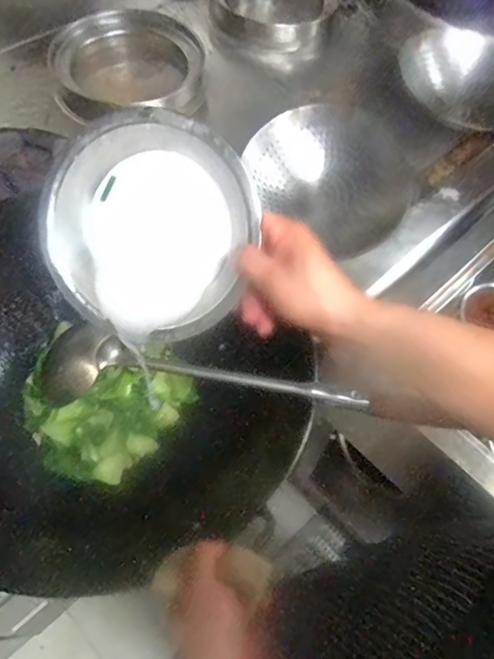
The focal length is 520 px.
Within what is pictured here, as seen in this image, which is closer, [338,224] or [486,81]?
[338,224]

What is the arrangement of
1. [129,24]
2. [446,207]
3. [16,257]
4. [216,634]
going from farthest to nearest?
[129,24] → [446,207] → [16,257] → [216,634]

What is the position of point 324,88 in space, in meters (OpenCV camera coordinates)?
(0.165, -0.509, 1.110)

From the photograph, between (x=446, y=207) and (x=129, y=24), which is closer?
(x=446, y=207)

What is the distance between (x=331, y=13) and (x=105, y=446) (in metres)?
1.07

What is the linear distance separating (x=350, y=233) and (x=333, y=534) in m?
0.80

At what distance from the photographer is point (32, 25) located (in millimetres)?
1183

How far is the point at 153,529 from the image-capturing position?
2.026 ft

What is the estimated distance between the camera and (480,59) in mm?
1111

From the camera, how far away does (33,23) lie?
1.18 meters

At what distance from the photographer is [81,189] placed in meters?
0.46

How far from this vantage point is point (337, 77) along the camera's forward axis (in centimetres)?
114.8

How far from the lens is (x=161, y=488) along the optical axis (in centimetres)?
64.1

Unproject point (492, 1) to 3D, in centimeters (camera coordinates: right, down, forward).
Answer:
(56.0, -74.5, 119.1)

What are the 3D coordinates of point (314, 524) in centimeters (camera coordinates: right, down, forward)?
(17.5, 50.6, 131.2)

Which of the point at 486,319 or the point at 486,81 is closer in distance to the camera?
the point at 486,319

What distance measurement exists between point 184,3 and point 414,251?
0.82 m

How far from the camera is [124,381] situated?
0.67 meters

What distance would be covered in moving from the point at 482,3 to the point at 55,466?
1331 millimetres

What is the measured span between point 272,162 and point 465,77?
0.53 m

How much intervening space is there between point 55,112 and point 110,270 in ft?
2.35

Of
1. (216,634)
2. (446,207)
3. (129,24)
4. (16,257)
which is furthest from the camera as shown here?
(129,24)

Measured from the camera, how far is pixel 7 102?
1.05 metres
